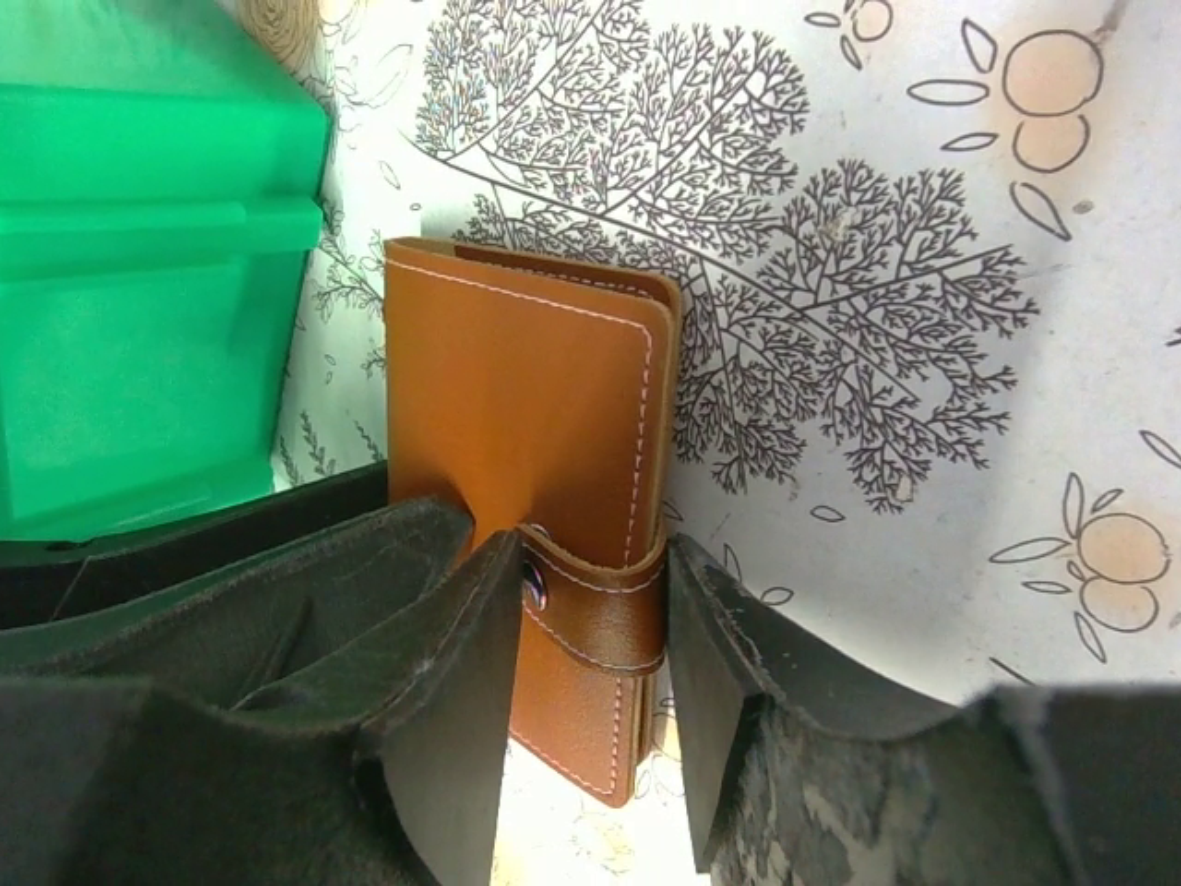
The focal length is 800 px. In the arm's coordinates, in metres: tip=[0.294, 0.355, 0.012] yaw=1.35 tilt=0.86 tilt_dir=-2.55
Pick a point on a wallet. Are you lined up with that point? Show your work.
Wallet: at (528, 336)
Where the gripper would land if lowered vertically: (593, 550)
Gap right in the picture ≈ -0.012 m
Gap up in the picture ≈ 0.039 m
Picture right, in the arm's axes = (cos(yaw), sin(yaw)) = (cos(1.35), sin(1.35)) = (0.219, 0.976)
Picture up, in the arm's axes = (-sin(yaw), cos(yaw)) = (-0.976, 0.219)
Move = gap right * picture right + gap up * picture up = -0.012 * (0.219, 0.976) + 0.039 * (-0.976, 0.219) = (-0.041, -0.003) m
New position = tip + move = (0.294, 0.355) + (-0.041, -0.003) = (0.253, 0.352) m
Distance to move = sqrt((-0.041)^2 + (-0.003)^2) = 0.041 m
Lined up (within 0.02 m)? 0.041 >= 0.02, so no
